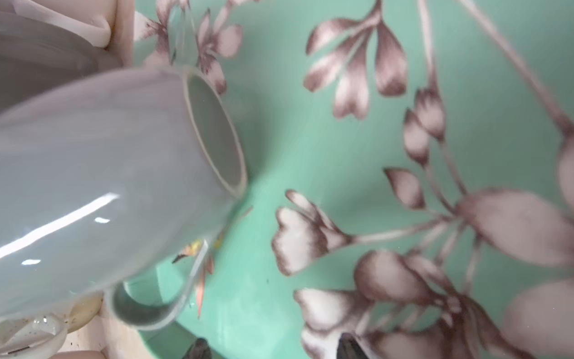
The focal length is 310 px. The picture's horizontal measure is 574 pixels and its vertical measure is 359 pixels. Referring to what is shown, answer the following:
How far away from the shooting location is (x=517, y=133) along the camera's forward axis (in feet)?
0.260

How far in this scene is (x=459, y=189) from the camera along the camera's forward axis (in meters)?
0.087

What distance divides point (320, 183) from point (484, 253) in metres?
0.056

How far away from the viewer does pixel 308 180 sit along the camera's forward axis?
0.404 ft

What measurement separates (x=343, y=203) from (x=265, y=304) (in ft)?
0.195

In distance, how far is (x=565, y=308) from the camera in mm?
73

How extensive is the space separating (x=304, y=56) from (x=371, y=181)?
57 mm

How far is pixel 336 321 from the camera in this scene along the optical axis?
112 millimetres

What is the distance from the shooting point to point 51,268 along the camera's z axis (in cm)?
10.0

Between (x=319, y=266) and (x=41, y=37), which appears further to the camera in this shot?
(x=41, y=37)

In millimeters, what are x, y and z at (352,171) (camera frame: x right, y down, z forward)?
(23, -3, 110)

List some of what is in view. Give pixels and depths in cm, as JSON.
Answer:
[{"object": "gray mug", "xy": [74, 201], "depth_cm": 9.5}]

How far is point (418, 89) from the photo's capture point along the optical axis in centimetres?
9.6

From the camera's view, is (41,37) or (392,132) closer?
(392,132)

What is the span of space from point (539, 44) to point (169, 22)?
20.6cm

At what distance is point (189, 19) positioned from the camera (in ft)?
0.625

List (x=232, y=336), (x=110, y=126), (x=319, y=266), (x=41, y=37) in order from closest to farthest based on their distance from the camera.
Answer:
(x=110, y=126)
(x=319, y=266)
(x=232, y=336)
(x=41, y=37)

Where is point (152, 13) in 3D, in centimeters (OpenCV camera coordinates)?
(-9.6, -11.0, 21.3)
